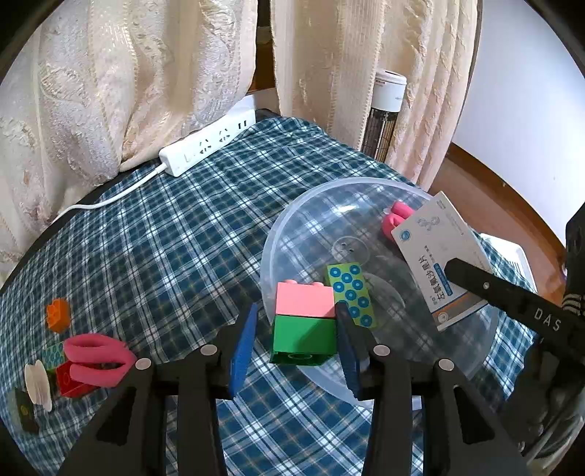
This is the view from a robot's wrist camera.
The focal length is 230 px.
The direction from the white cap at x=388, y=85 to the checked cloth at x=153, y=270 in the image: down or up?

down

Which vertical direction in the frame gets the white cap at x=388, y=85 over to the green brick at x=301, y=341?

down

Express, in the camera's frame, the shift needed to bring the green brick at x=301, y=341 to the location of the pink brick at x=295, y=300: left/right, up/down, forward/back. Answer in m.

0.003 to the left, 0.017 up, 0.013 forward

Can you tell me if the pink brick at x=295, y=300 is right or left of the checked cloth at x=153, y=270 in this shot?

right

To place the white cap at x=388, y=85 at the pink brick at x=295, y=300, which direction across the image would it travel, left or right?

left

Does the white cap at x=388, y=85 lie farther from the camera than the green brick at x=301, y=341, or closer to it?

farther

Does the green brick at x=301, y=341 have to move farther from or closer to the camera to get to the checked cloth at x=153, y=270?

farther

